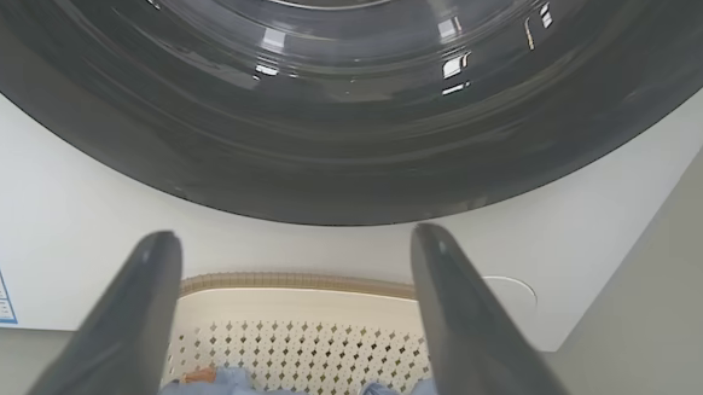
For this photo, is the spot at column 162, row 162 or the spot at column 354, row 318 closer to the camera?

The spot at column 162, row 162.

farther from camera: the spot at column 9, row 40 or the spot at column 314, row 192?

The spot at column 314, row 192.

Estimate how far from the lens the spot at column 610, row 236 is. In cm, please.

Roughly 49.0 centimetres.

